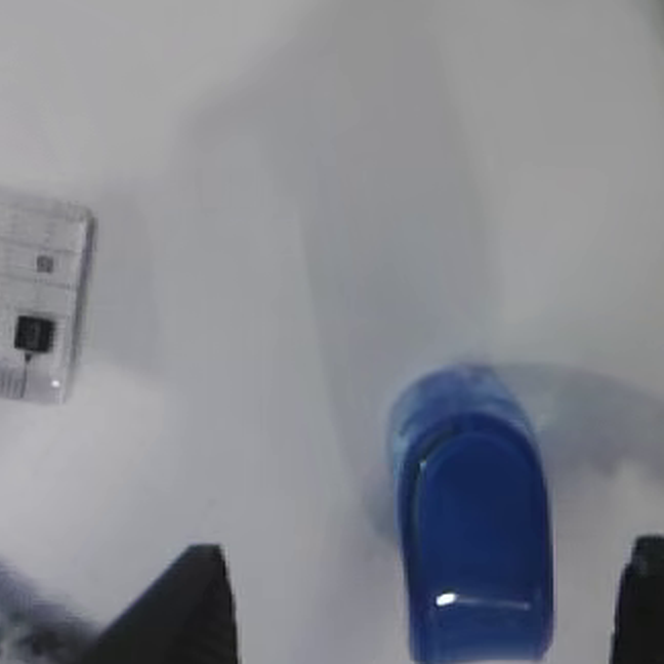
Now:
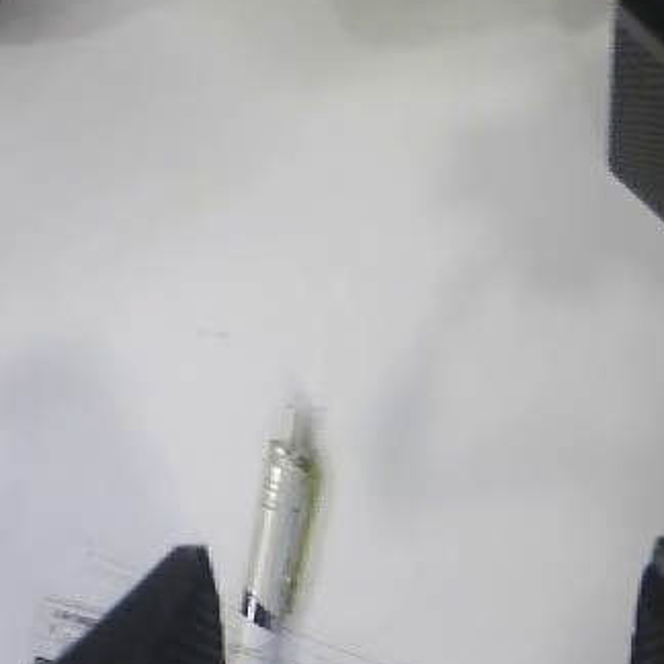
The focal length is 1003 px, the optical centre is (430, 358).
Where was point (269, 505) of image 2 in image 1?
out of view
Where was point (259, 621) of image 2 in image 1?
out of view
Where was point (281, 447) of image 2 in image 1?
out of view
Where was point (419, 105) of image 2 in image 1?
out of view
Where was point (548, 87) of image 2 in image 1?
out of view
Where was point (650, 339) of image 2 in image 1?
out of view
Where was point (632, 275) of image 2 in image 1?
out of view
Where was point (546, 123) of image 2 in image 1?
out of view
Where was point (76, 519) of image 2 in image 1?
out of view
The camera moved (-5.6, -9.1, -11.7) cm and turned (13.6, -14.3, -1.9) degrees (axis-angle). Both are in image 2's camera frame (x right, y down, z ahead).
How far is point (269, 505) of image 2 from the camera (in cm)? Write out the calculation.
In image 1: out of view, so can't triangulate
Estimated depth ≈ 28.9 cm
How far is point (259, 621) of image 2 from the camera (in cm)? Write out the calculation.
In image 1: out of view, so can't triangulate
Estimated depth ≈ 28.5 cm
